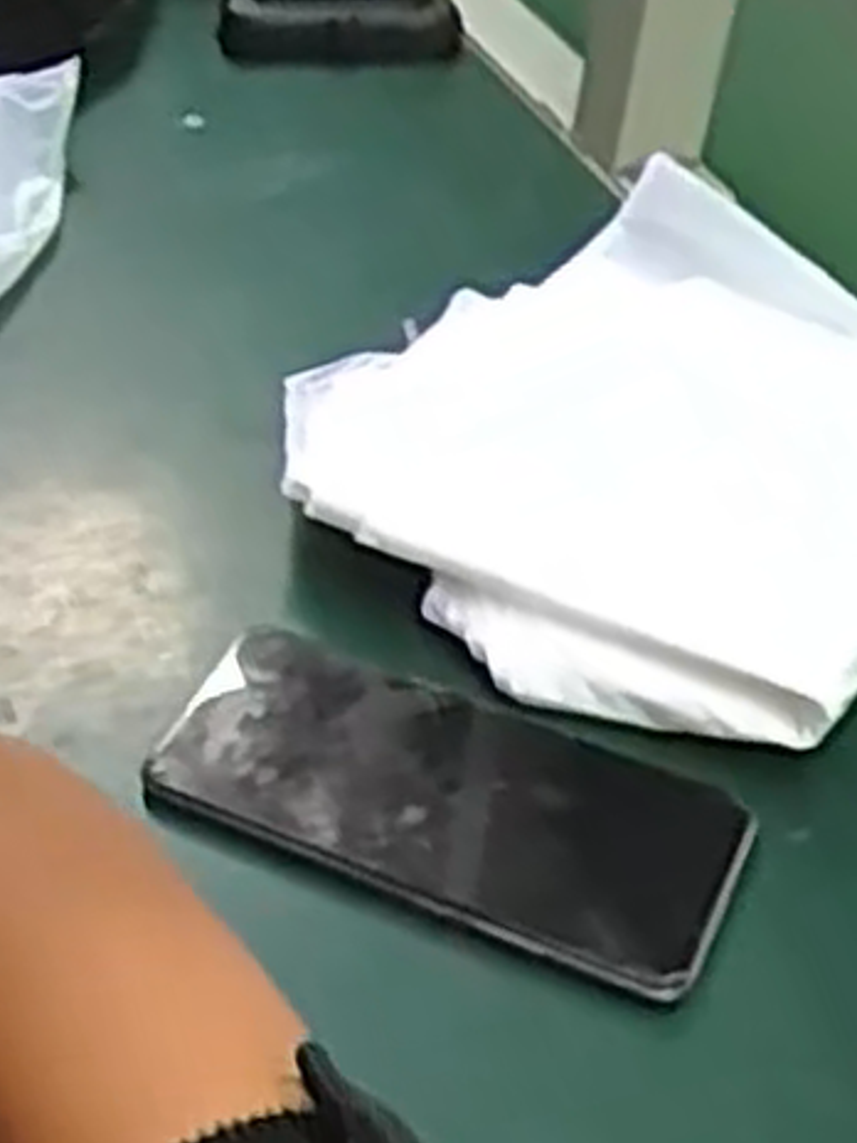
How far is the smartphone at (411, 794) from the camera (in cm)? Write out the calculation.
Edge pixels: (187, 705), (726, 917)
Physical span across the view ≈ 16.0 cm
Span in the image = √((726 - 187)² + (917 - 705)²) = 579 px
Focal length ≈ 1800 px
Distance from the camera = focal length × physical span / span in the image = 1800 × 16.0 / 579 = 49.7 cm
